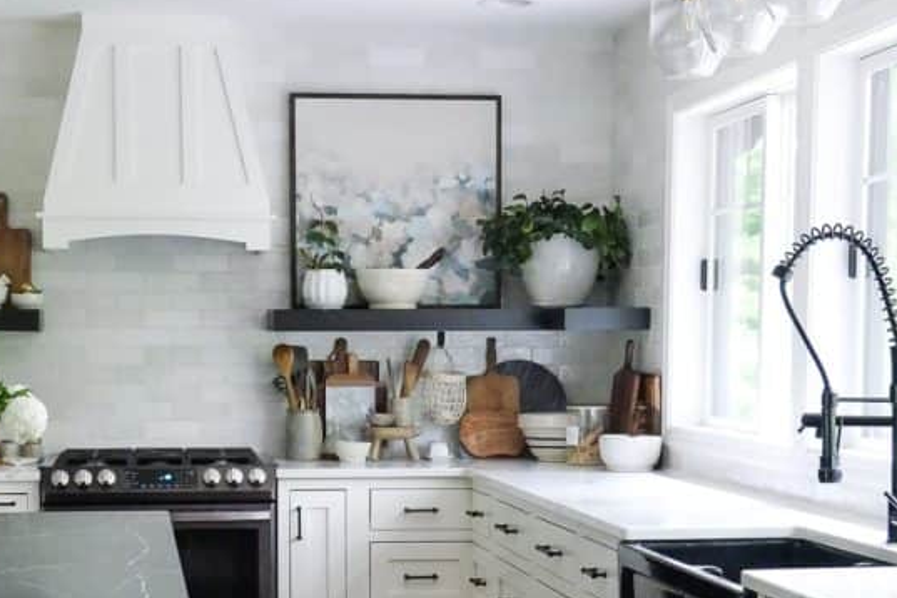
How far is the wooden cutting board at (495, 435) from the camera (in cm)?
633.2
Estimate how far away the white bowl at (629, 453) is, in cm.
567.2
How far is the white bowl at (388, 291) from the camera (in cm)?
608.2
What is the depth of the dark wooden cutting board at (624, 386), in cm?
591.8
